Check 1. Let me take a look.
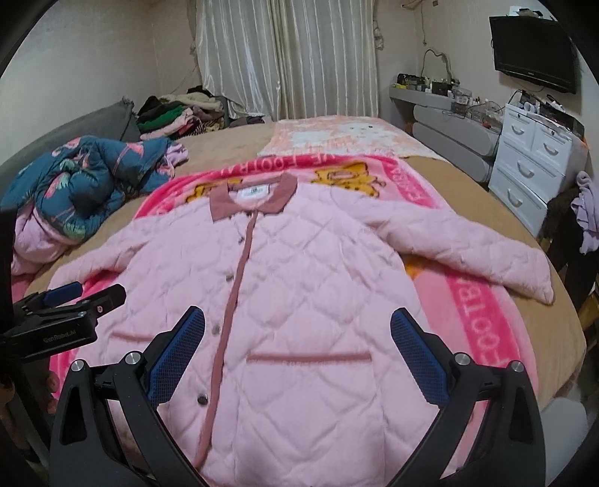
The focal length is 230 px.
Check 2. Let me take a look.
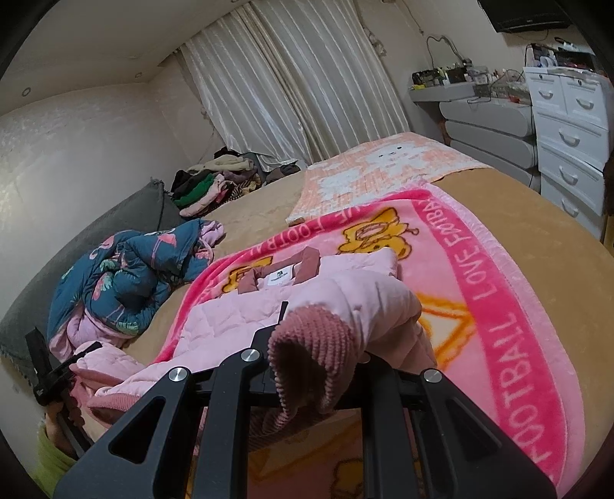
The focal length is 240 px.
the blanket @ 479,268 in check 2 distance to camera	34.2 cm
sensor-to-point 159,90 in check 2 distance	223.7 cm
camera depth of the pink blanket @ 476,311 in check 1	27.1 cm
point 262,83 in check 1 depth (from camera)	221.3 cm
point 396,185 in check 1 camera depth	58.3 cm
